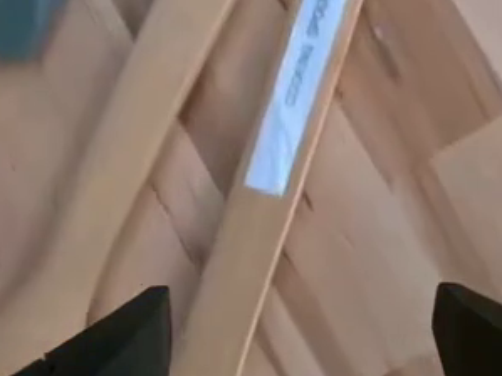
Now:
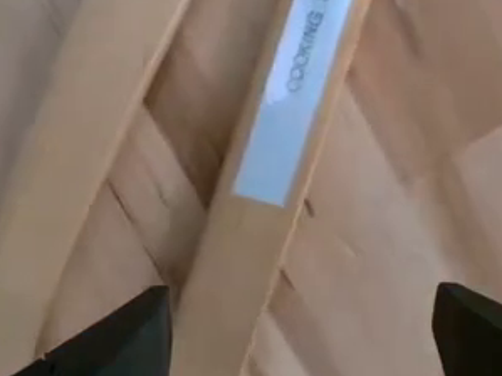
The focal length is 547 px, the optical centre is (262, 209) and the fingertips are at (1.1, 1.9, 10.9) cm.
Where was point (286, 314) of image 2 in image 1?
[289, 289]
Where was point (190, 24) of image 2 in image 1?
[216, 60]
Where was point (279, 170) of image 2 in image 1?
[280, 168]
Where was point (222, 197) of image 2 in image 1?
[236, 189]
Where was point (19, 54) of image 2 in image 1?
[91, 85]
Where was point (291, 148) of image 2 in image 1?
[289, 150]
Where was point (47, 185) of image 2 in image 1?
[105, 181]
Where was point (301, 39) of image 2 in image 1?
[296, 65]
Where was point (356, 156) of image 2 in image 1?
[346, 160]
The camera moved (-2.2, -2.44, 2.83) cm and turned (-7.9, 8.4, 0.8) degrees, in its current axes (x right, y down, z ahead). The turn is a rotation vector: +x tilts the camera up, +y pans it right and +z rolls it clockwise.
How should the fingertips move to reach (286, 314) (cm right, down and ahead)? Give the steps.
Same point in image 1: (289, 289)
Lens distortion: small
Corrected for the turn = (289, 289) rotated by (7.9, -8.4, -0.8) degrees = (209, 213)
Parallax in y = 213 − 314 = -101 px
Pixels from centre = 213 − 209 = 4 px
Depth = (focal length × move down − pixels from centre × move ahead) / parallax = (547 × (-2.44) − 4 × 2.83) / (-101) = (-1334.68 − 11.32) / (-101) = -1346 / (-101) = 13.3 cm
Right of the camera = (x − centre x) × depth / focal length = (286 − 262) × 13.3 / 547 = 0.6 cm
Down from the camera = (y − centre y) × depth / focal length = (314 − 209) × 13.3 / 547 = 2.6 cm
From the fingertips = (right, down, depth) − fingertips = (0.6, 2.6, 13.3) − (1.1, 1.9, 10.9) = (-0.5, 0.7, 2.4) cm
Would the fingertips close on that exact spot? no
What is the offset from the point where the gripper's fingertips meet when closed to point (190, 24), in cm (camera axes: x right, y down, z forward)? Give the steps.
Same point in image 1: (216, 60)
Lens distortion: small
Corrected for the turn = (216, 60) rotated by (7.9, -8.4, -0.8) degrees = (126, -28)
Parallax in x = 126 − 190 = -64 px
Pixels from centre = 126 − 262 = -136 px
Depth = (focal length × move right − pixels from centre × move ahead) / parallax = (547 × (-2.2) − (-136) × 2.83) / (-64) = (-1203.4 − (-384.88)) / (-64) = -818.52 / (-64) = 12.8 cm
Right of the camera = (x − centre x) × depth / focal length = (190 − 262) × 12.8 / 547 = -1.7 cm
Down from the camera = (y − centre y) × depth / focal length = (24 − 209) × 12.8 / 547 = -4.3 cm
From the fingertips = (right, down, depth) − fingertips = (-1.7, -4.3, 12.8) − (1.1, 1.9, 10.9) = (-2.8, -6.2, 1.9) cm
Would the fingertips close on that exact spot? no
